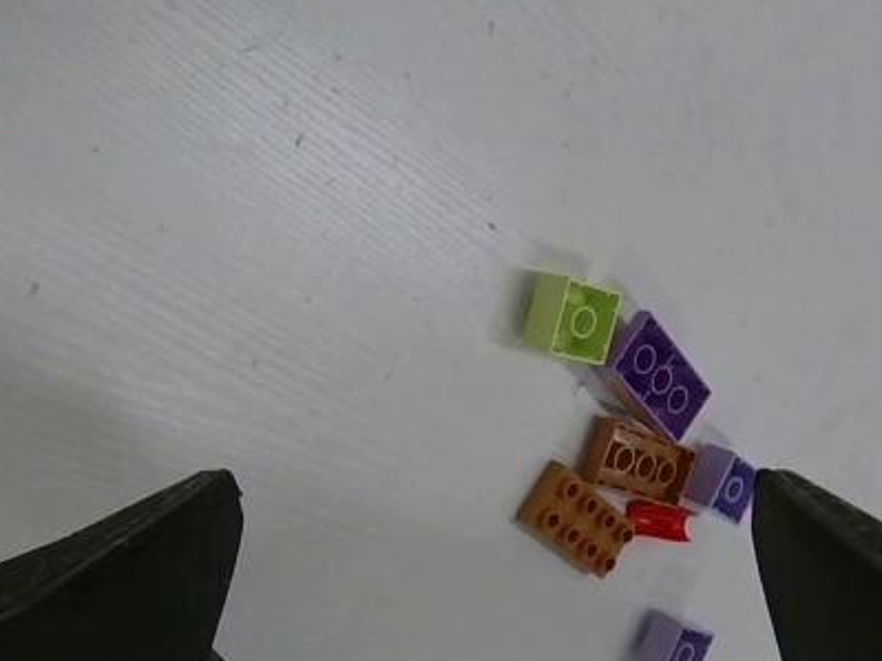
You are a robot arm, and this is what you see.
> If you stood in front of the camera looking at it, would the light purple lego @ column 673, row 648 be on your left?
yes
> Sideways bump of the light purple lego @ column 673, row 648 with the gripper: leading edge is right or left, camera view?
right
> If this image were a map with north pointing down, which of the light purple lego @ column 673, row 648 or the yellow-green lego @ column 573, row 317 would lie further north?
the light purple lego
